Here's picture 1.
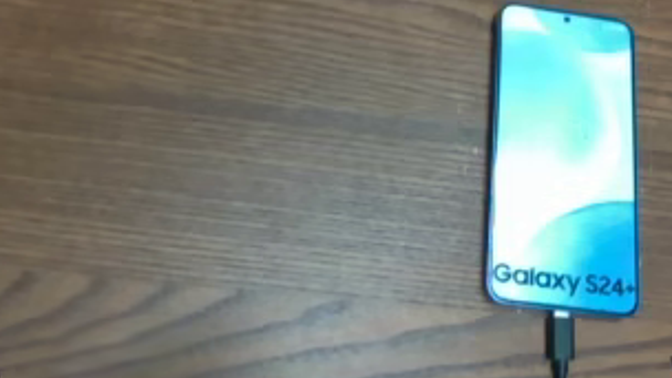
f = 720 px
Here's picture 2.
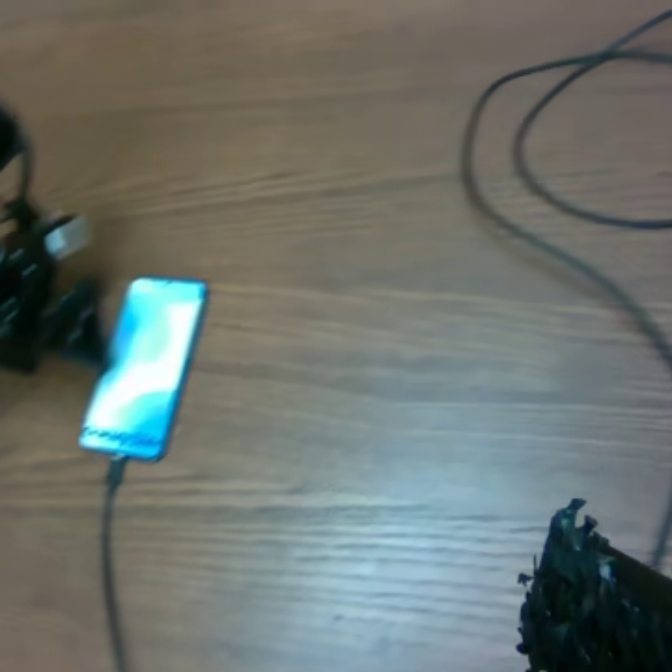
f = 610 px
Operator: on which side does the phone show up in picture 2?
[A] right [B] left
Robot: [B]
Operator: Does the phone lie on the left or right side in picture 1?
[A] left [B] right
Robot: [B]
